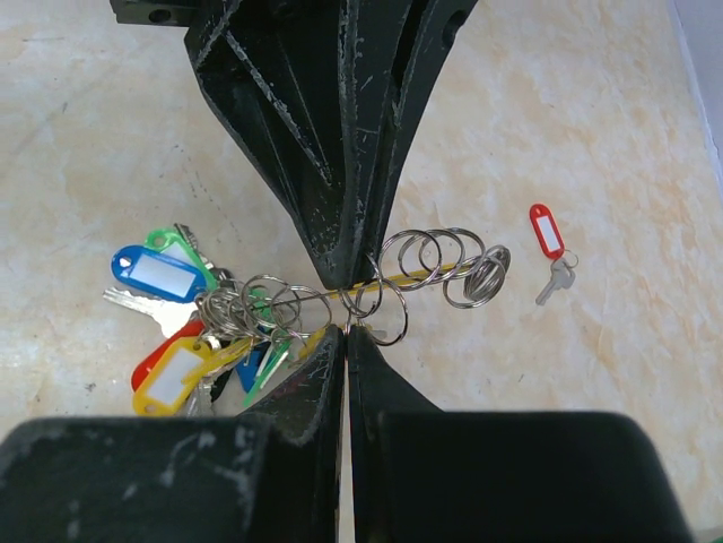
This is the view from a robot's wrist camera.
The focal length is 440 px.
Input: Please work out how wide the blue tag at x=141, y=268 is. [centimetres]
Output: 2.0 cm
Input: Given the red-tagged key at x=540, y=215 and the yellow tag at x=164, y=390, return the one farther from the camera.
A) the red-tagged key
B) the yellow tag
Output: A
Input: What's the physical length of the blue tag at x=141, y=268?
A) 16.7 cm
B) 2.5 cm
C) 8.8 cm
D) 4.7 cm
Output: D
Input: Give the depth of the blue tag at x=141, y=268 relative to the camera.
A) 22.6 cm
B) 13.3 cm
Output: A
